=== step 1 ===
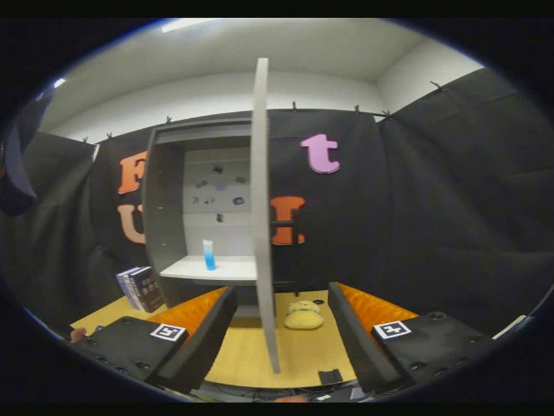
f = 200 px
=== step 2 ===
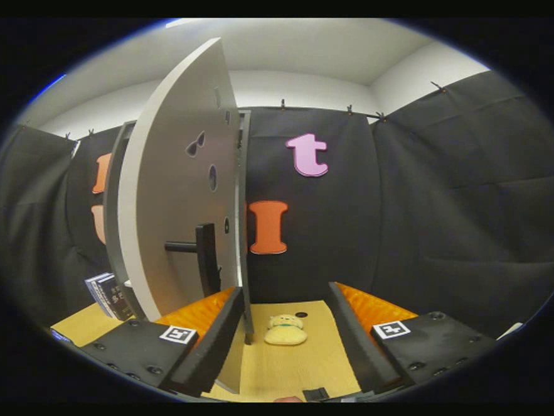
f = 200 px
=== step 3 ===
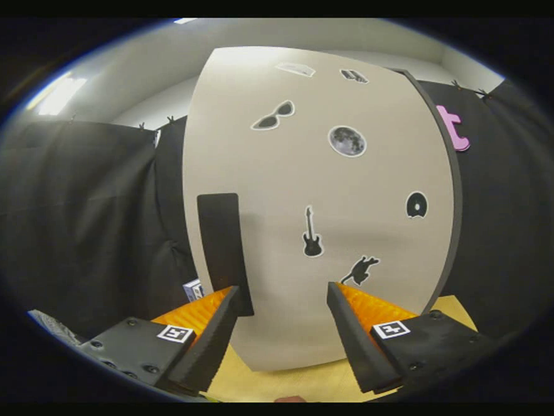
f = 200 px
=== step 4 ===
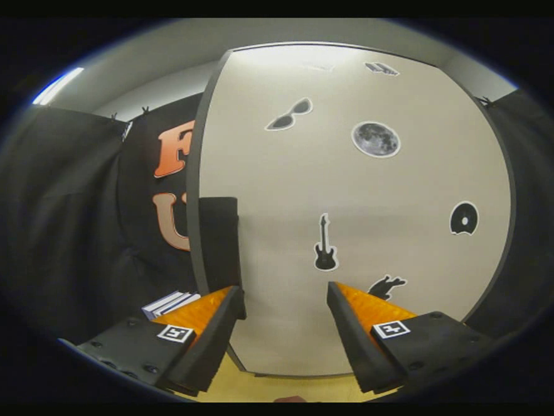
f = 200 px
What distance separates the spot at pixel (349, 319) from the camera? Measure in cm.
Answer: 9.1
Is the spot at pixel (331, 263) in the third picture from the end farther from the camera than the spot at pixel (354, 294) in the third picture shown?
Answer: Yes.
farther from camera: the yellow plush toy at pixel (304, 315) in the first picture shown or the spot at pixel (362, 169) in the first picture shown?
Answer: spot at pixel (362, 169) in the first picture shown
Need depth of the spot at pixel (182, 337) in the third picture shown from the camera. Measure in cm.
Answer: 6.7
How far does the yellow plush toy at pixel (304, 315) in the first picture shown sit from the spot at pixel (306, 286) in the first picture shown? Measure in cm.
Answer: 26.1
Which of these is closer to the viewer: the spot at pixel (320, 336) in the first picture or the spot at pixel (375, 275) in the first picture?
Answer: spot at pixel (320, 336) in the first picture
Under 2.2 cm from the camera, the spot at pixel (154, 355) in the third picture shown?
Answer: No.
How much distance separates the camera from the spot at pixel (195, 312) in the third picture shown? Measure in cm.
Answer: 10.1
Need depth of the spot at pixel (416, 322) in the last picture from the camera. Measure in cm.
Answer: 6.5
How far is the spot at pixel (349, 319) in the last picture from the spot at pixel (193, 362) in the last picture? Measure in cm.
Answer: 8.1
